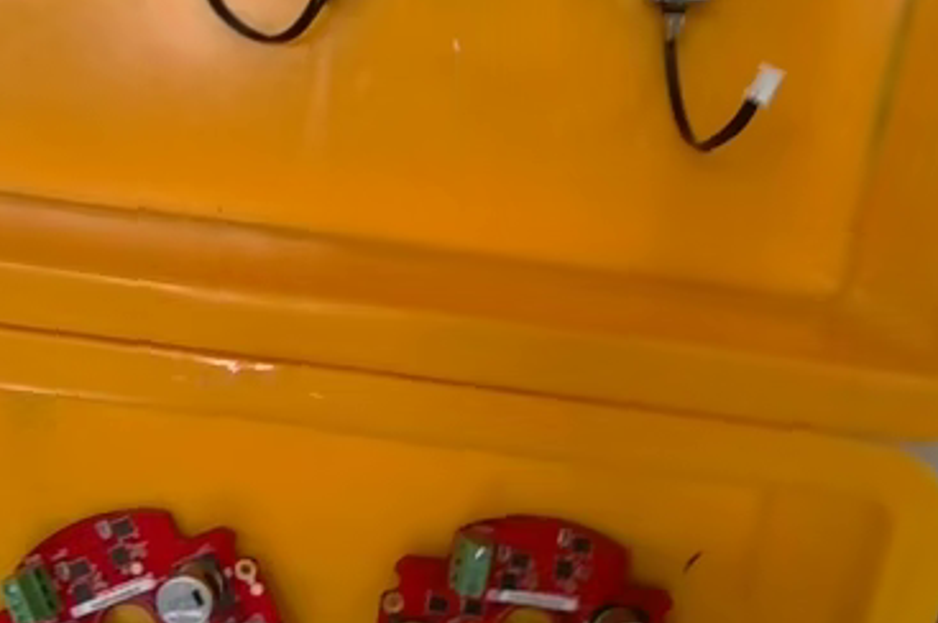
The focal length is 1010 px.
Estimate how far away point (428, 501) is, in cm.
30.3
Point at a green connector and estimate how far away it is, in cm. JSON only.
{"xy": [474, 557], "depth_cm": 29.1}
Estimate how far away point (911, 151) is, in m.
0.260
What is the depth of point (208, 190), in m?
0.280
